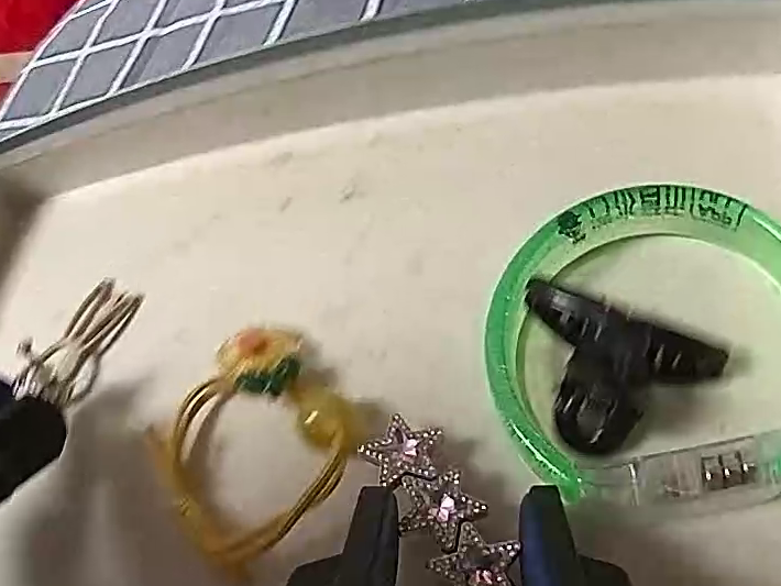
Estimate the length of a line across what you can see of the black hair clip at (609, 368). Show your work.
Physical span ≈ 2.8 cm
Endpoints: (577, 450), (631, 315)
Apparent span = √((631 - 577)² + (450 - 315)²) = 145 px
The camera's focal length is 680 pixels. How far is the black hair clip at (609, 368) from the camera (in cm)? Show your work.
Distance from the camera = focal length × physical span / apparent span = 680 × 2.8 / 145 = 13.1 cm
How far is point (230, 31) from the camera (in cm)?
24.8
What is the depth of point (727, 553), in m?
0.12
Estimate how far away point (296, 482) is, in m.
0.15
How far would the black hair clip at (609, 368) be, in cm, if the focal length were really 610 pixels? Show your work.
Distance from the camera = focal length × physical span / apparent span = 610 × 2.8 / 145 = 11.8 cm
